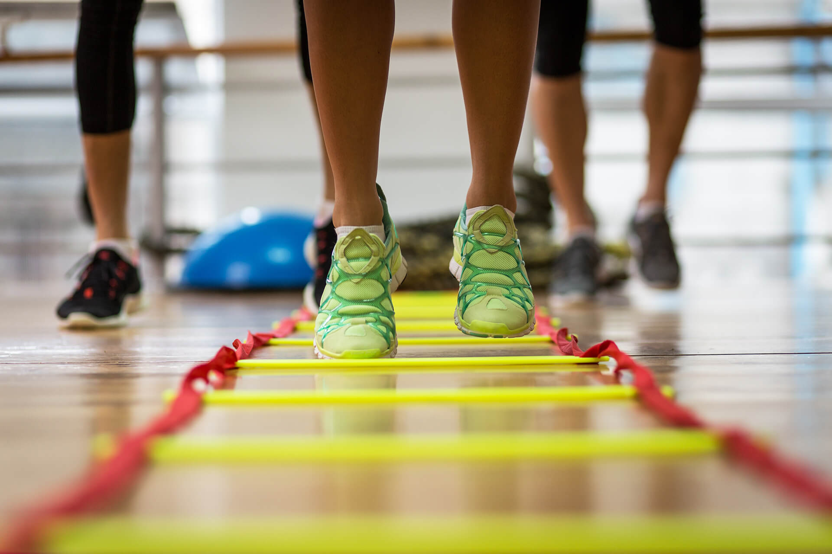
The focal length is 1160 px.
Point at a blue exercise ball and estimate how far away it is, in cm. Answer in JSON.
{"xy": [251, 252], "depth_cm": 313.0}
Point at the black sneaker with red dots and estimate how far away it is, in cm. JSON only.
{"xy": [319, 262], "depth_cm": 211.0}
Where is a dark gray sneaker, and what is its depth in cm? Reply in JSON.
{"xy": [655, 252], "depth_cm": 239.8}
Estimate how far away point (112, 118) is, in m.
2.150
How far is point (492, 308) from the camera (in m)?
1.683
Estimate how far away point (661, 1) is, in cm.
234.1
